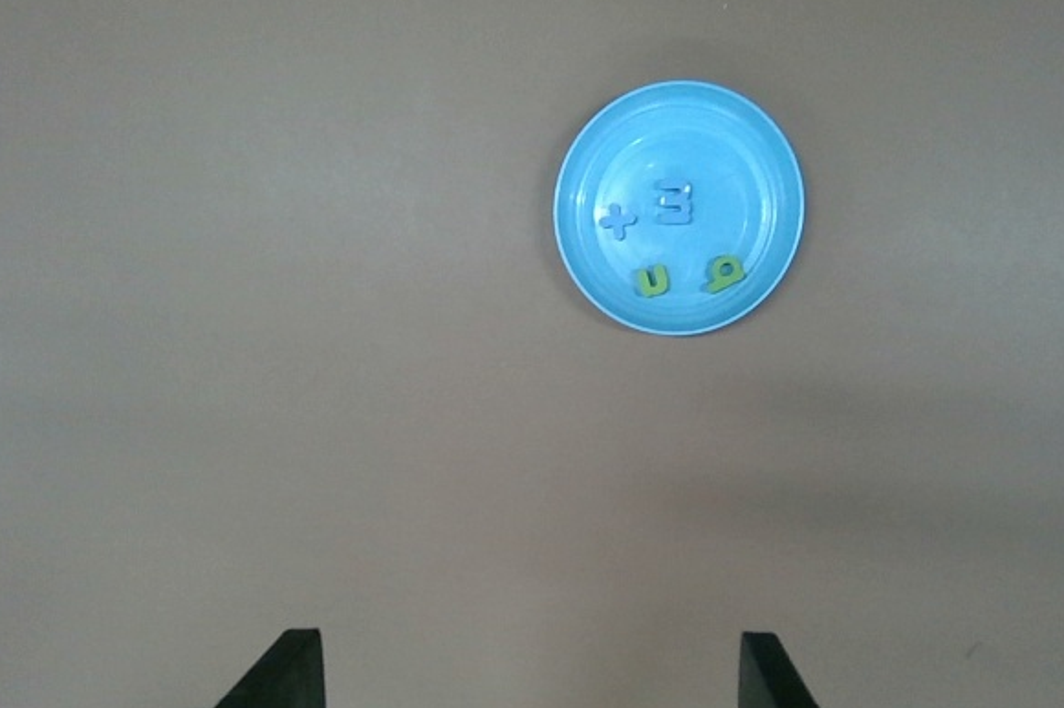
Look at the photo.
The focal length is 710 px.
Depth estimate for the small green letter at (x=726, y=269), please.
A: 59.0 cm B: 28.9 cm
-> A: 59.0 cm
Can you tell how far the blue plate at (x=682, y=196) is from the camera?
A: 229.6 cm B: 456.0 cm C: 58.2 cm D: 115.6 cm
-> C: 58.2 cm
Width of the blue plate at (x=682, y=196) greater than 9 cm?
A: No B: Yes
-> B: Yes
